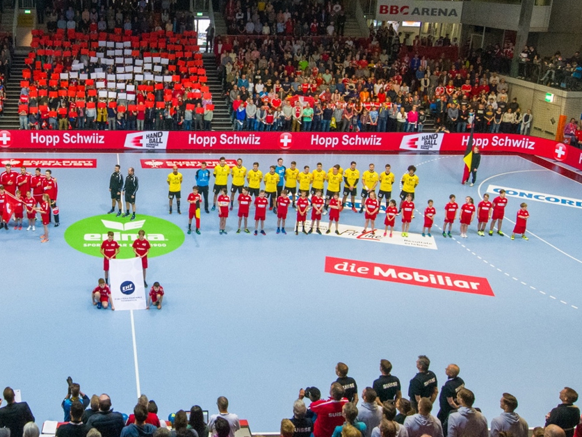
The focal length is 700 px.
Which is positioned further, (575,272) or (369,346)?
(575,272)

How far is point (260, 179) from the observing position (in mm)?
17456

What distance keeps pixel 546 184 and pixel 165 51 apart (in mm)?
14904

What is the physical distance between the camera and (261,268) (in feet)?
47.9

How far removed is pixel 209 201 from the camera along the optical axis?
59.8 ft

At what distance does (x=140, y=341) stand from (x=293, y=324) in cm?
264

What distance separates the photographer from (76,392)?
7.01 meters

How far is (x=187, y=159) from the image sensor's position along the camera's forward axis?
75.1 feet

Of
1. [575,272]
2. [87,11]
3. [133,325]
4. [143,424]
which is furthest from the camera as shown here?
[87,11]

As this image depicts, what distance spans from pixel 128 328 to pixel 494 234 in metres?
10.0

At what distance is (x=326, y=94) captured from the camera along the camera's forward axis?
2715cm

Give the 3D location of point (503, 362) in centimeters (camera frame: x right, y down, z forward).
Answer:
(299, 208, 1185)

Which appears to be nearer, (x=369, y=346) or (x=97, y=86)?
(x=369, y=346)

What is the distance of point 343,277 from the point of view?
47.7 feet

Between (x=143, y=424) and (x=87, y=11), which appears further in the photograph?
(x=87, y=11)

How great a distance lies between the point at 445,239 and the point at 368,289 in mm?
4185

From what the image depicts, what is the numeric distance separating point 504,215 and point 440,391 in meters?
10.8

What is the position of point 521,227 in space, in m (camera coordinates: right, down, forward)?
(5.01, 0.08, 17.87)

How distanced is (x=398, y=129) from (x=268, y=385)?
17.6 meters

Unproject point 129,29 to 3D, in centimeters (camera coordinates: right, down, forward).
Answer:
(-721, -843, 2977)

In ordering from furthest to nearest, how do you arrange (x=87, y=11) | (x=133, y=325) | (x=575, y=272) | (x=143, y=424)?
(x=87, y=11) → (x=575, y=272) → (x=133, y=325) → (x=143, y=424)

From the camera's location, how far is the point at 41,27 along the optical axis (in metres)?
29.9

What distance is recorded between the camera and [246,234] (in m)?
16.7
